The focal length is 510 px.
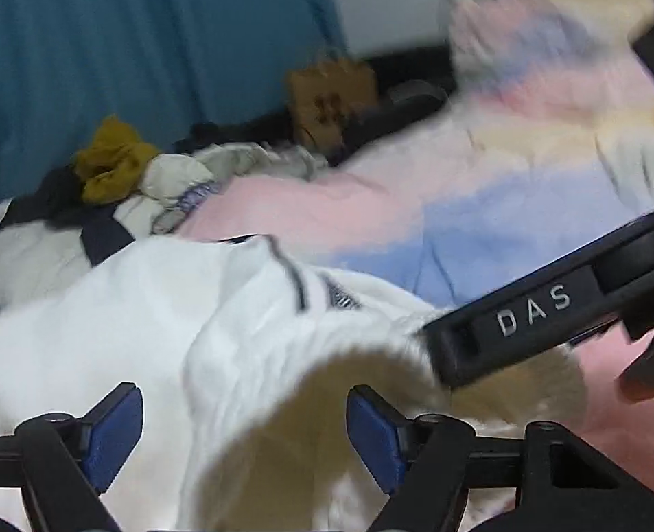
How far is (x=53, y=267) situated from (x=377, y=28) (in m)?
1.616

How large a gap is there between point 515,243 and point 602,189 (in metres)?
0.168

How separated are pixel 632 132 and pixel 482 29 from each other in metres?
0.624

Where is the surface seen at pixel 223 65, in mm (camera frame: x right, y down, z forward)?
(-362, -736, 1780)

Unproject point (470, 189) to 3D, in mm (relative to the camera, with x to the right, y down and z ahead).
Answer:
(188, -99, 656)

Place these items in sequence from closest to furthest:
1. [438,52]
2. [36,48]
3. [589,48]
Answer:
[589,48] < [36,48] < [438,52]

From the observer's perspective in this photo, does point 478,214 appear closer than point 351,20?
Yes

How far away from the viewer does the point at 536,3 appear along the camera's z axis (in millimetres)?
1020

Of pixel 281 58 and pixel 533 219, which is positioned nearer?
pixel 533 219

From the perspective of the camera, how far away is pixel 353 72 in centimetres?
175.3

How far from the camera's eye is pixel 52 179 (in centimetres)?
127.3

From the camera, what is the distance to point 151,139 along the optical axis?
1.665 m

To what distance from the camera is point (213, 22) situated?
1.723m

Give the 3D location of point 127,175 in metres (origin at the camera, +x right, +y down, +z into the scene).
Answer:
(-0.479, -0.222, 1.183)

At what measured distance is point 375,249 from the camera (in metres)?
0.564

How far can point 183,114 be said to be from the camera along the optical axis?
1730 mm

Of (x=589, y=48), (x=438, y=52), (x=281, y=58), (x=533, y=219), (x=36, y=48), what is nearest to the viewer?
(x=533, y=219)

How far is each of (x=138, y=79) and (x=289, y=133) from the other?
593mm

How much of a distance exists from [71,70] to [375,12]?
1233 mm

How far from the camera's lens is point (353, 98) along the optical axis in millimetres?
1784

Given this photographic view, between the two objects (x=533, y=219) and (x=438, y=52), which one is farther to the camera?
(x=438, y=52)

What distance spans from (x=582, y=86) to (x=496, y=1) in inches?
16.47

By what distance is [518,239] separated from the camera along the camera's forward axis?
533 mm
